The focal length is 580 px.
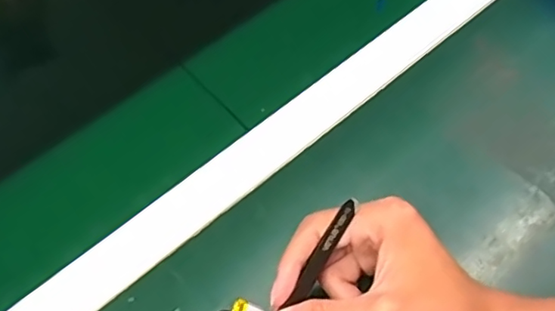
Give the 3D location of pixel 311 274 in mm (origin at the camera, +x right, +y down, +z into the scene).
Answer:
(19, 67, 332)

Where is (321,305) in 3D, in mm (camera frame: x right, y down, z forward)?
(24, 82, 320)

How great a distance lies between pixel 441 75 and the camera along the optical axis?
1.568ft

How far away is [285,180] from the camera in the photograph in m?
0.441

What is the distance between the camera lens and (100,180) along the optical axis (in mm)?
498

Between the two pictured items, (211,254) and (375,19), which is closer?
(211,254)

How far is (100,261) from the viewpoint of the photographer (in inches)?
15.90

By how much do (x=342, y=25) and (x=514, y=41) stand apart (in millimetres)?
178

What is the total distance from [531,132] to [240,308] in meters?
0.267

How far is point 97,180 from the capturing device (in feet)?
1.631

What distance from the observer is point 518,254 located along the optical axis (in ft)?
1.327

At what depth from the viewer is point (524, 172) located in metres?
0.443

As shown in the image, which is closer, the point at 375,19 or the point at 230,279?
the point at 230,279

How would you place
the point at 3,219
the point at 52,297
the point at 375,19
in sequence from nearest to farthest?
the point at 52,297 → the point at 3,219 → the point at 375,19

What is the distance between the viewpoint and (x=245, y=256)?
1.337 feet

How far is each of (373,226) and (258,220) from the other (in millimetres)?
117

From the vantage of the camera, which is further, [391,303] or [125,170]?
[125,170]

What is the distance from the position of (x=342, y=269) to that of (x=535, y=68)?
262mm

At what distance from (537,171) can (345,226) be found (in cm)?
19.7

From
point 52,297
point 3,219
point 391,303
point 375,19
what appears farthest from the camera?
point 375,19

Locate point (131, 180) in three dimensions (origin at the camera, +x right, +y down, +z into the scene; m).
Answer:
(-0.127, 0.021, 0.503)

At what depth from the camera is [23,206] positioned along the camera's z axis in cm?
47.6

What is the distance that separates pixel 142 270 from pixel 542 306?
0.252m
